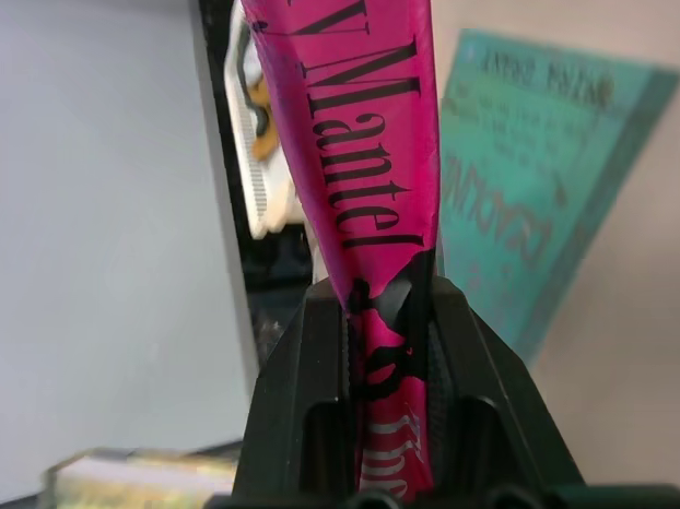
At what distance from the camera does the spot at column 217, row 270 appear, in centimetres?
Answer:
85.9 cm.
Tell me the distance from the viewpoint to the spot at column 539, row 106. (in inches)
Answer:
11.3 in.
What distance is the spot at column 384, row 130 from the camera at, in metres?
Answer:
0.071 m.
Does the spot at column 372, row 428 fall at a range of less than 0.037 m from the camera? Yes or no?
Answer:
No.
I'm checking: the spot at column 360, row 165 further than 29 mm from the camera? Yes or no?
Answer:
Yes.
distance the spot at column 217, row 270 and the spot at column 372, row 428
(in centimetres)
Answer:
81.9 cm.
